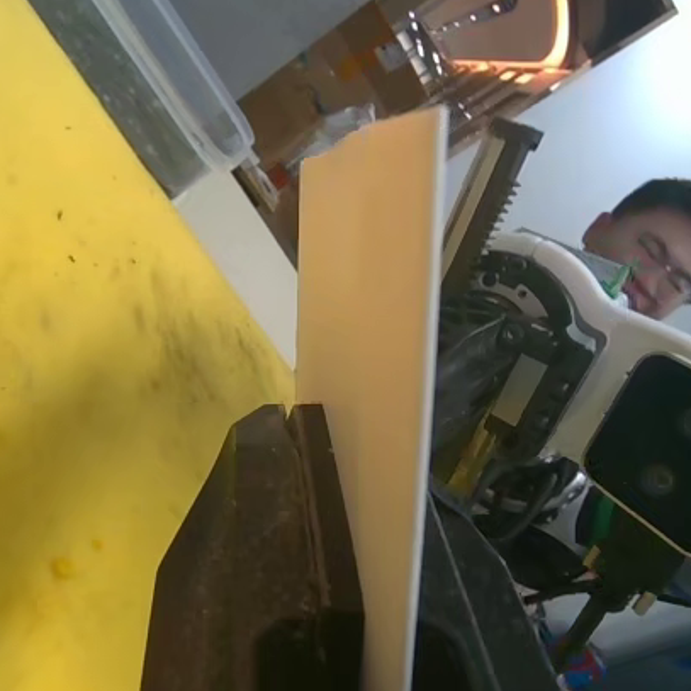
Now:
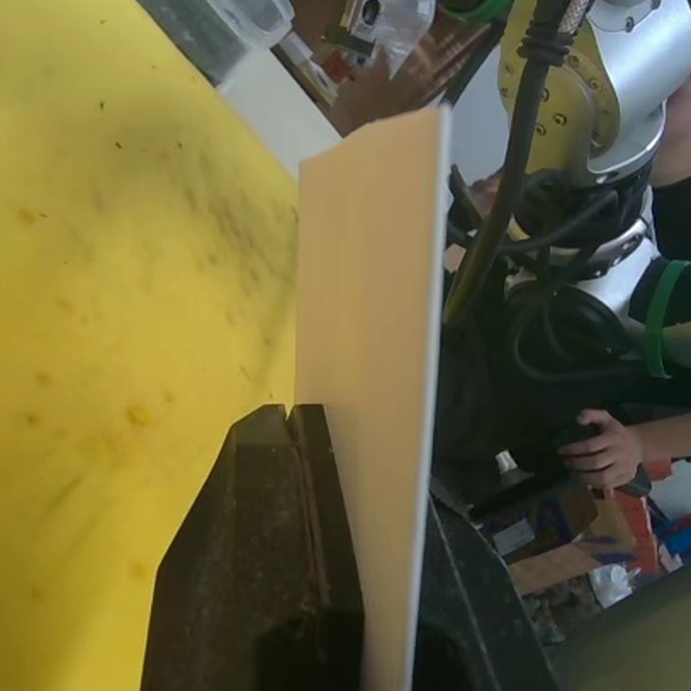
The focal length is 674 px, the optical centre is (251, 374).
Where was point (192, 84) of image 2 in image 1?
[150, 196]
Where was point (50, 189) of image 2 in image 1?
out of view
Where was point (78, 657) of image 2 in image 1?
out of view
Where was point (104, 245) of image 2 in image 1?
[45, 369]
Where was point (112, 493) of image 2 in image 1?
[24, 664]
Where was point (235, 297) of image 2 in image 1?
[173, 427]
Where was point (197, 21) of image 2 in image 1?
[162, 136]
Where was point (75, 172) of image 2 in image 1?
[24, 288]
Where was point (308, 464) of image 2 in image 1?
on the gripper
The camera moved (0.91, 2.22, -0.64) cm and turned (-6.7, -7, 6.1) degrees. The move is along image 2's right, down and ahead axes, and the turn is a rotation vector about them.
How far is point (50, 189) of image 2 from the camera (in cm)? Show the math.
In image 1: out of view, so can't triangulate
Depth by eye: about 22.3 cm
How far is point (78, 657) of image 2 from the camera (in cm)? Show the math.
In image 1: out of view, so can't triangulate
Depth by eye: about 14.4 cm
